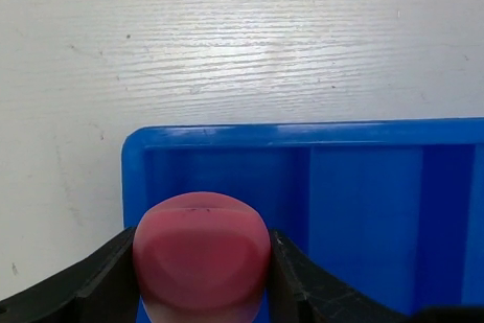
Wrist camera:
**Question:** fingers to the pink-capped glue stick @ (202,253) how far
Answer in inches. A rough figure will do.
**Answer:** Around 1 in, I'd say.

